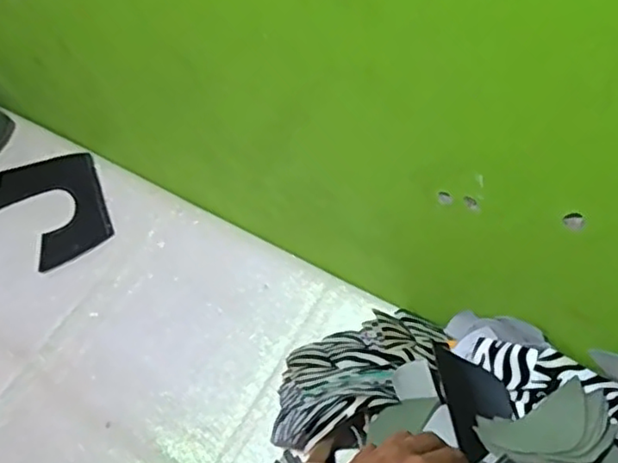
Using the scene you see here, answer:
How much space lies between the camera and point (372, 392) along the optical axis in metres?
0.642

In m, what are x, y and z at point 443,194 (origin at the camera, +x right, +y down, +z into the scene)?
(0.116, -0.032, 0.550)

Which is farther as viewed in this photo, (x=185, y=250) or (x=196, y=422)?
(x=185, y=250)

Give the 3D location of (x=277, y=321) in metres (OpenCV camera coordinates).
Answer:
(-0.036, 0.110, 0.805)

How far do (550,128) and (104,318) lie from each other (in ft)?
1.971

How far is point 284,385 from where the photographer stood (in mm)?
739

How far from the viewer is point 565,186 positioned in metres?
0.460

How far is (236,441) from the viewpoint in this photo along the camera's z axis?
28.94 inches

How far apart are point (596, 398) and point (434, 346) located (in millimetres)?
170

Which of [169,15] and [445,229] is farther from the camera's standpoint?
[169,15]

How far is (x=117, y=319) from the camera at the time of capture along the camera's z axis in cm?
83.0

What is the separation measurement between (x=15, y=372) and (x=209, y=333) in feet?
0.732

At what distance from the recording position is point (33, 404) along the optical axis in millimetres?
785

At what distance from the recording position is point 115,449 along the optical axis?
2.441 feet

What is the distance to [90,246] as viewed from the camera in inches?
34.89

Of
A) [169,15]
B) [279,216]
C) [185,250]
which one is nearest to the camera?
[169,15]

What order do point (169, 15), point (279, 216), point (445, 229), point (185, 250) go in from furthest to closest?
point (185, 250), point (279, 216), point (169, 15), point (445, 229)

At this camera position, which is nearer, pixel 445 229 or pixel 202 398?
pixel 445 229

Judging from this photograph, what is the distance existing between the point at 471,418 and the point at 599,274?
8.25 inches

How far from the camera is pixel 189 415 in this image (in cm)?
75.7

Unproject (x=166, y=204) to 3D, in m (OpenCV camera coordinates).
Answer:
(-0.189, -0.037, 0.903)

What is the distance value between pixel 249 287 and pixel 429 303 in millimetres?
231

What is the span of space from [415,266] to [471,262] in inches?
3.40
